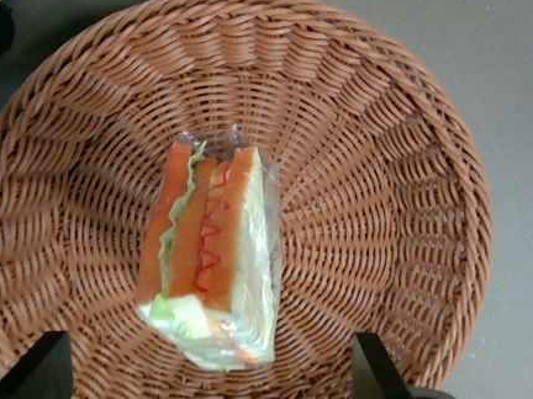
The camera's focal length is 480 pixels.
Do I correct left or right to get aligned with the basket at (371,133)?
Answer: Right.
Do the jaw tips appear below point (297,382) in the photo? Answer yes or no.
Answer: No.
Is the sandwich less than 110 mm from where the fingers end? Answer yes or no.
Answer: Yes.
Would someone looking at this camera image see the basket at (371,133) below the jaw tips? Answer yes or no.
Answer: No.
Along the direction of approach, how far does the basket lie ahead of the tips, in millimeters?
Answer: Roughly 149 mm.
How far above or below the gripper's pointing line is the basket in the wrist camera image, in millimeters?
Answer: Up by 63 mm.
